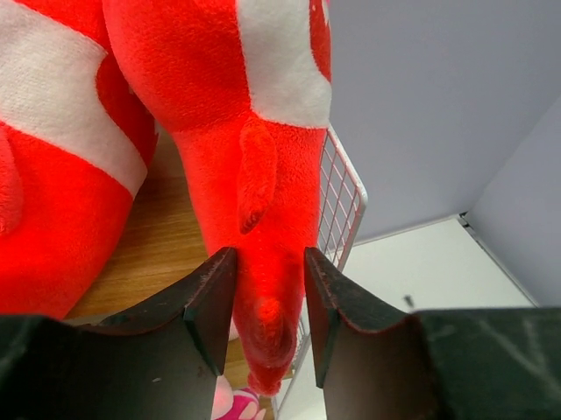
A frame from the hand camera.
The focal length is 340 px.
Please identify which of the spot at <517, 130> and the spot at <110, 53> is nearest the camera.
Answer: the spot at <110, 53>
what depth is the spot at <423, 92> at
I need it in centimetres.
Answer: roughly 47.6 centimeters
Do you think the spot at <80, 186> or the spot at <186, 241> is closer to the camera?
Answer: the spot at <80, 186>
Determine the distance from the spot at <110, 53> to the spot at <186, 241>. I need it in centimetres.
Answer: roughly 10.1 centimeters
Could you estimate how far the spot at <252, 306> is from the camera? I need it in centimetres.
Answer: roughly 14.1 centimeters
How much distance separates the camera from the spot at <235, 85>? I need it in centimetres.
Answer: roughly 13.3 centimeters
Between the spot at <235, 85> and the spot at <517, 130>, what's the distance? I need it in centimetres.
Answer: roughly 68.2 centimeters
